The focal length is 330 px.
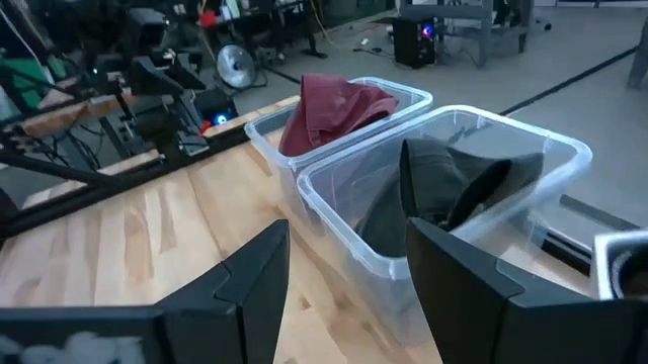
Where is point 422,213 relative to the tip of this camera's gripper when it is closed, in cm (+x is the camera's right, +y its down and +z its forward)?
(10.5, 2.0, 27.4)

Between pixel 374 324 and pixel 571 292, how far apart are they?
333 mm

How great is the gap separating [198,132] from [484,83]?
2.789 metres

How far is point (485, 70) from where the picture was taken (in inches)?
123.55

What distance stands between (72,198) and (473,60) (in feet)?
11.973

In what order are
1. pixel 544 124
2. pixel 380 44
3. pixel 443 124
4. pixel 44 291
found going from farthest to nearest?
pixel 380 44 → pixel 544 124 → pixel 44 291 → pixel 443 124

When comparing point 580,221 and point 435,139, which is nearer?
point 435,139

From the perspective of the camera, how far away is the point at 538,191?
26.9 centimetres

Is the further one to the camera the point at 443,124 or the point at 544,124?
the point at 544,124

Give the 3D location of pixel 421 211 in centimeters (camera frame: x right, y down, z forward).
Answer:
(11.5, 3.6, 38.4)

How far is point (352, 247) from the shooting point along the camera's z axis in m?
0.273

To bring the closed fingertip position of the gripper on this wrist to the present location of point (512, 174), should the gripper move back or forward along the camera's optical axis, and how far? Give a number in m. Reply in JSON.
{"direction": "forward", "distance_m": 0.178}

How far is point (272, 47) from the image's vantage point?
4667mm

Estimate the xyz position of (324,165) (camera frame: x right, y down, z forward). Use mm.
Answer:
(2, -18, 381)

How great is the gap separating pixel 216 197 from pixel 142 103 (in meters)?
0.264

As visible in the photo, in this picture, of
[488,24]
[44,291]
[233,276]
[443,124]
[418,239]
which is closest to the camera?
[233,276]

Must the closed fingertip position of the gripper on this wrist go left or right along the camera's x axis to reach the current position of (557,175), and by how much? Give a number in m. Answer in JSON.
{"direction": "right", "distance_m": 0.191}

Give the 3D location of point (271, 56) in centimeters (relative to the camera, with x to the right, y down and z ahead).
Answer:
(-73.4, -179.2, 471.3)

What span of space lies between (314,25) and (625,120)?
3.955 m

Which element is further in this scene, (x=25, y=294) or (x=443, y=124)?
(x=25, y=294)

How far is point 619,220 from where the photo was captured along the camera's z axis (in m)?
1.442

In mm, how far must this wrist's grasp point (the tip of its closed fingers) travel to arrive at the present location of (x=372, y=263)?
156

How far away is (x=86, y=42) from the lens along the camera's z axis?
1.688ft

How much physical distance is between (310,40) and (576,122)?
12.331 ft

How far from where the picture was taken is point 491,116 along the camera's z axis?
0.401 meters

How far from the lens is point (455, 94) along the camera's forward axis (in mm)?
2819

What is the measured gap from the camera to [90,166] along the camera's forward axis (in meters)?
1.630
